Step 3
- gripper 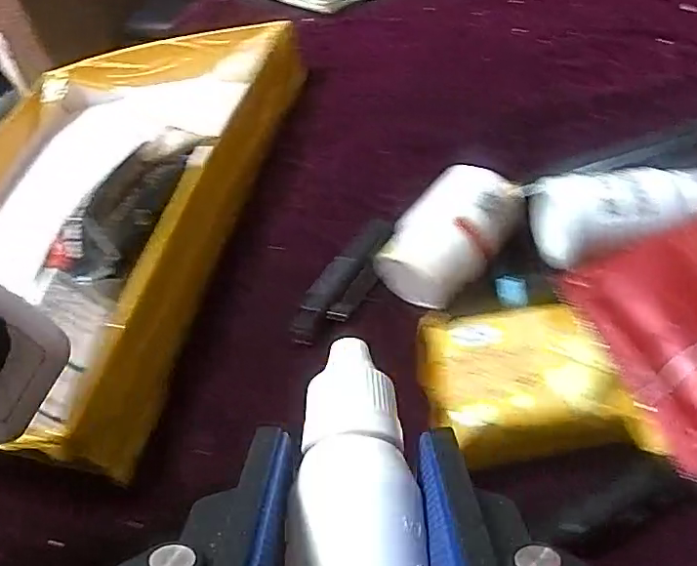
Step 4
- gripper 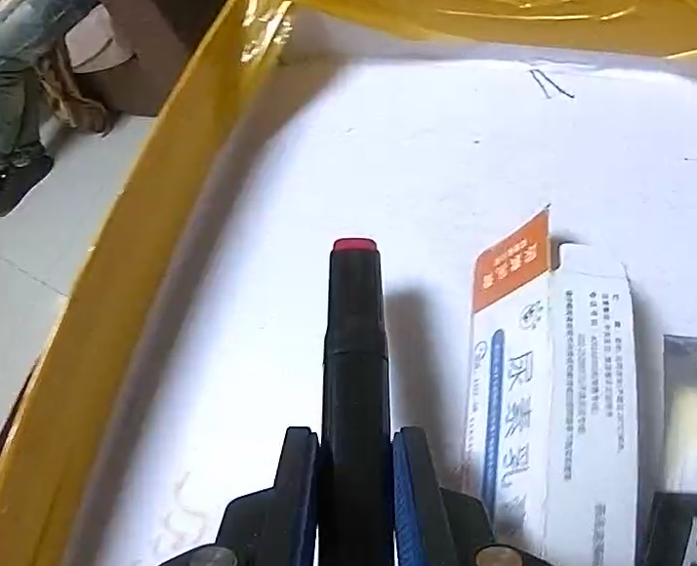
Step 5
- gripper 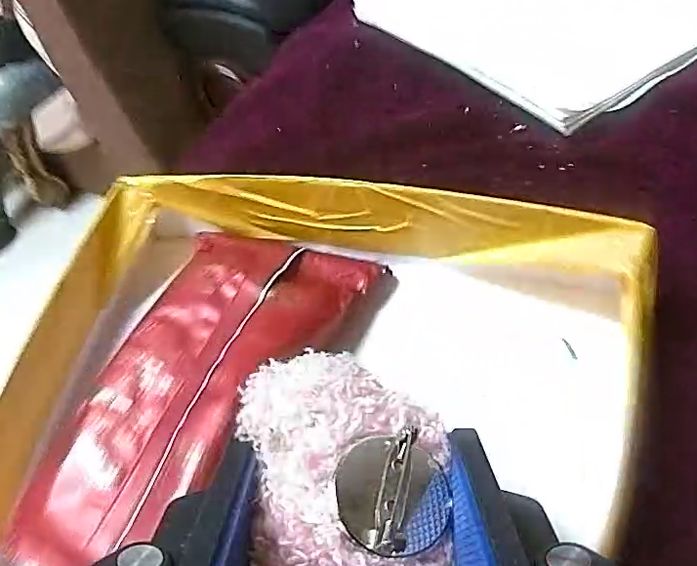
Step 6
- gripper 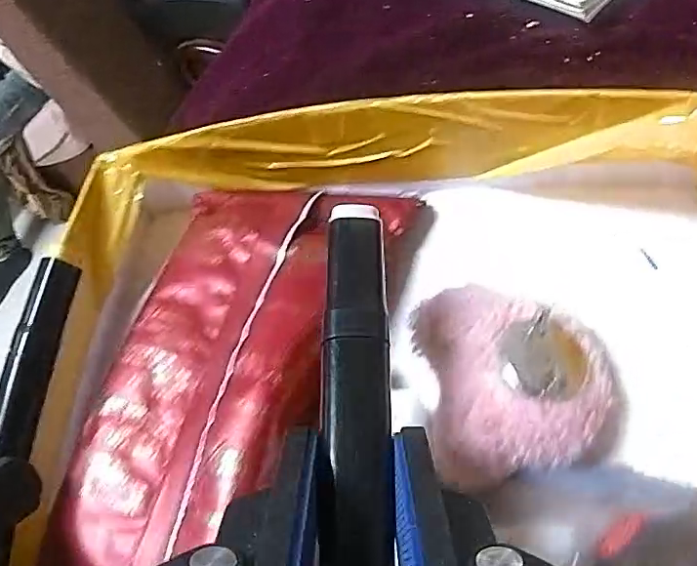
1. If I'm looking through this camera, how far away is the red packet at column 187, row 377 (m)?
0.168 m.
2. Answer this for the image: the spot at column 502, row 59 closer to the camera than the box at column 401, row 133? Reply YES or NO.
NO.
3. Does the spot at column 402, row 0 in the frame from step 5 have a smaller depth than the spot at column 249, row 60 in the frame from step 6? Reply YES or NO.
NO.
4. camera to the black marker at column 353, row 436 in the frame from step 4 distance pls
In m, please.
0.117 m.
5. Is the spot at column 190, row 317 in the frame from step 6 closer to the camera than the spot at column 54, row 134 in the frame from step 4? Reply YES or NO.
YES.
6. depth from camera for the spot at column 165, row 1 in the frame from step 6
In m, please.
1.038 m.
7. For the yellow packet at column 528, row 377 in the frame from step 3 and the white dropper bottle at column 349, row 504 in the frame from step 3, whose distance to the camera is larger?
The yellow packet.
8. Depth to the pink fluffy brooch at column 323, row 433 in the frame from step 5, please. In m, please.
0.106 m.
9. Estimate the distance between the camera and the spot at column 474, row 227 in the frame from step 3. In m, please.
0.229 m.
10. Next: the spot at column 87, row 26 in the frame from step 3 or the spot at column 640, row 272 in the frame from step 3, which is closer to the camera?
The spot at column 640, row 272 in the frame from step 3.
